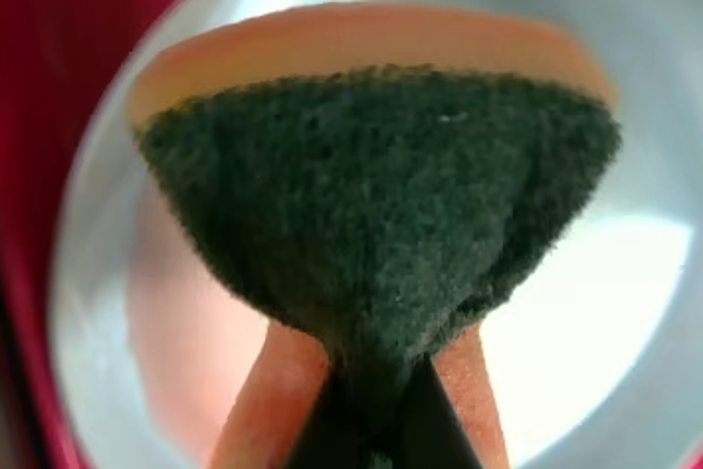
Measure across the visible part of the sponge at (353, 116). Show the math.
Actual size ≈ 4.8 cm
Endpoints: (257, 19), (518, 282)
Size in the image = sqrt((518 - 257)^2 + (282 - 19)^2) = 371 px
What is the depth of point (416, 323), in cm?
7.8
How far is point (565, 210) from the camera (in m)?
0.082
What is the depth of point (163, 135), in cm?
7.7
